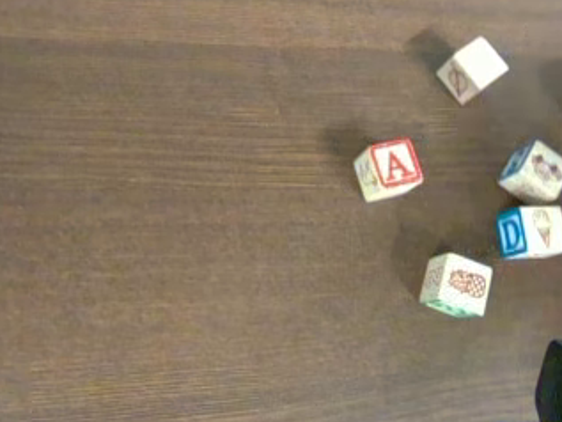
Work out whether the spot at column 117, row 417 or the spot at column 146, row 0 is the more distant one.
Answer:
the spot at column 146, row 0
In this picture, how far from the camera is the spot at column 2, row 27?
Answer:
roughly 374mm
If I'm looking through this camera, how far away is the spot at column 440, row 343?
Answer:
roughly 381mm
If I'm looking through this camera, how far away is the spot at column 298, row 135?
Answer:
roughly 398mm
What's the depth to the spot at column 458, row 199?
Answer:
roughly 410mm
How far is the spot at column 470, row 419 away from the spot at column 298, row 135?
Answer:
roughly 212mm
